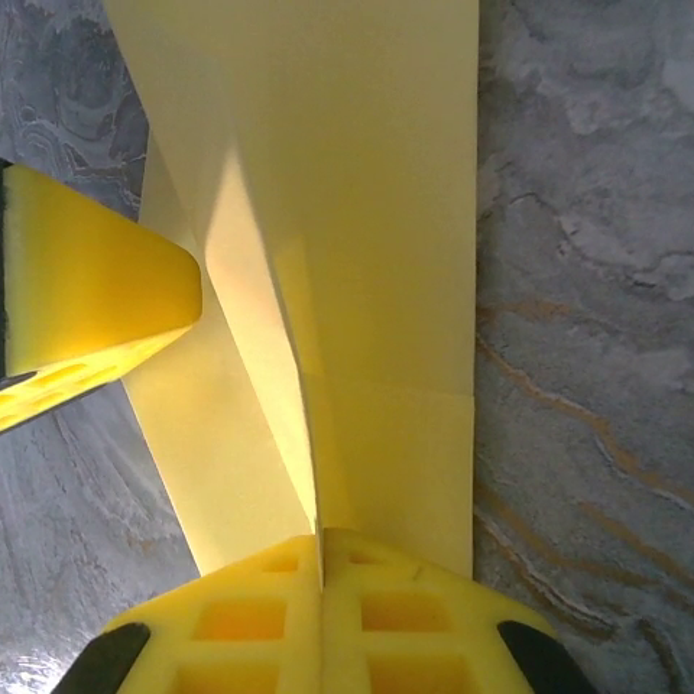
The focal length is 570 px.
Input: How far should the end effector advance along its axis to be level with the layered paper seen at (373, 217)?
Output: About 0.9 in
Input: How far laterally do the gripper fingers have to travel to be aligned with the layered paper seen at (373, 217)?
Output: Right: 0.3 in
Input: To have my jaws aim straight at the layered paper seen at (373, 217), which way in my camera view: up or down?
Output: Up
